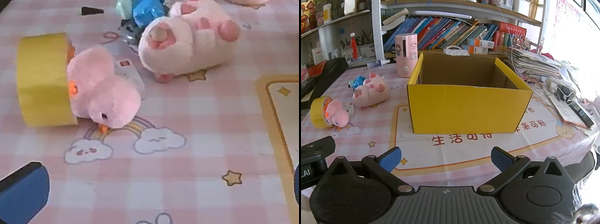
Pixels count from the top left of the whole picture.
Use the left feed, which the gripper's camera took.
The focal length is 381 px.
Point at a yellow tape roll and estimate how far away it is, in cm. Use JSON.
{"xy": [42, 80], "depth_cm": 30.0}
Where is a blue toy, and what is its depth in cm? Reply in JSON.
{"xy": [146, 6], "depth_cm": 40.3}
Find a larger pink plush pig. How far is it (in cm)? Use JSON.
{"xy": [186, 39], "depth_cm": 37.8}
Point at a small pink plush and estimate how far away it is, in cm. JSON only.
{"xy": [102, 90], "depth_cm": 32.7}
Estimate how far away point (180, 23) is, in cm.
38.2
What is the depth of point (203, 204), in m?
0.282
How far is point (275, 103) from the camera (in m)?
0.379
